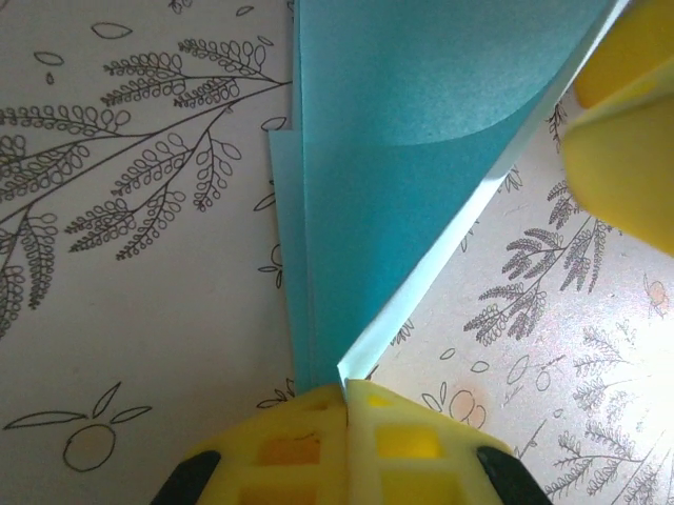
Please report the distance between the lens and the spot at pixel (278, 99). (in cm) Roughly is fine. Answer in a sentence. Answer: From the lens, the spot at pixel (278, 99) is about 10 centimetres away.
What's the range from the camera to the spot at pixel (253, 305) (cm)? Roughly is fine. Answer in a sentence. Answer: The z-distance from the camera to the spot at pixel (253, 305) is 9 centimetres.
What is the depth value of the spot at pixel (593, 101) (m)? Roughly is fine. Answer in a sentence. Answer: The z-distance from the camera to the spot at pixel (593, 101) is 0.12 metres.
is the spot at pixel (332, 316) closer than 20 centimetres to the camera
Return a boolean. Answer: true
